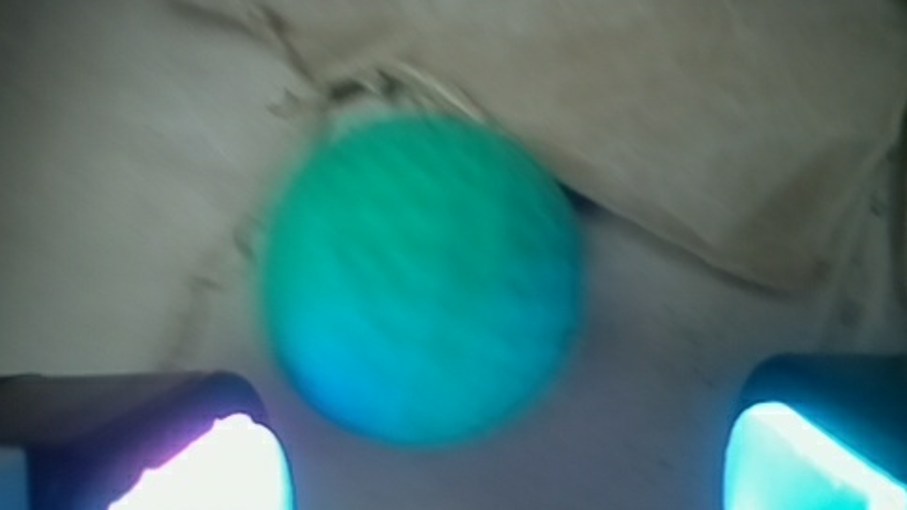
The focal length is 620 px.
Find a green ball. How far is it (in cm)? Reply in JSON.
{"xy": [420, 280], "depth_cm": 6.2}
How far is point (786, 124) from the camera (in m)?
0.09
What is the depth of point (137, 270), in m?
0.10
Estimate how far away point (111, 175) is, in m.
0.10
